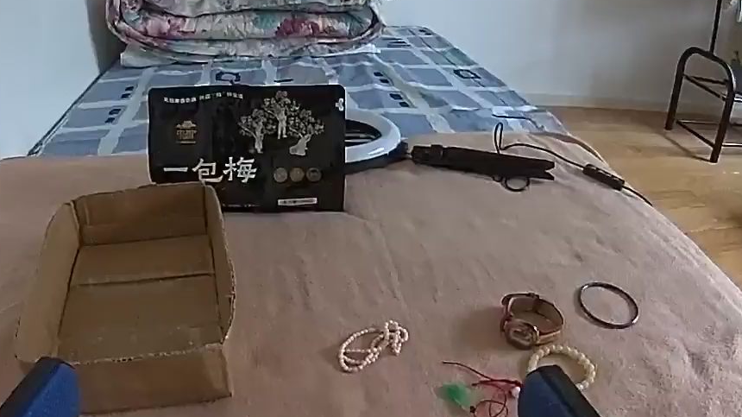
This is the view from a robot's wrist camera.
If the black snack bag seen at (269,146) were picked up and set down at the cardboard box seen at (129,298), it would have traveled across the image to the left.
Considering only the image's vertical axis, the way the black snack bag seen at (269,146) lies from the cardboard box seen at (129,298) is up.
